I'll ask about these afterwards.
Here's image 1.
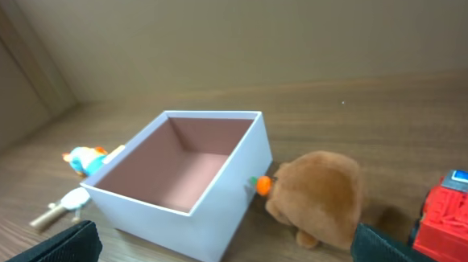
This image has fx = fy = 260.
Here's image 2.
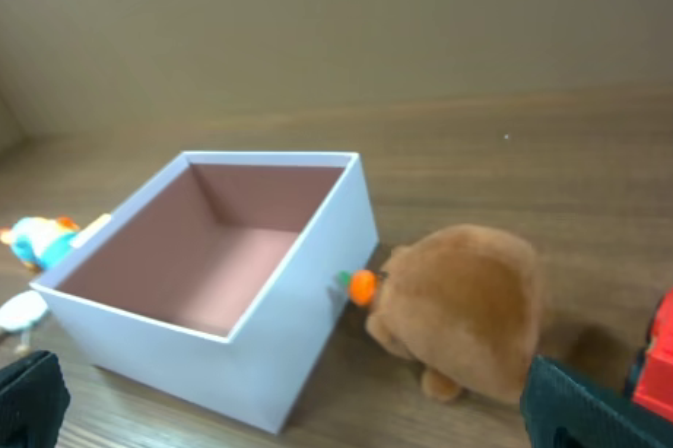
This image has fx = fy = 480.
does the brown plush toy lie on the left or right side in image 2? right
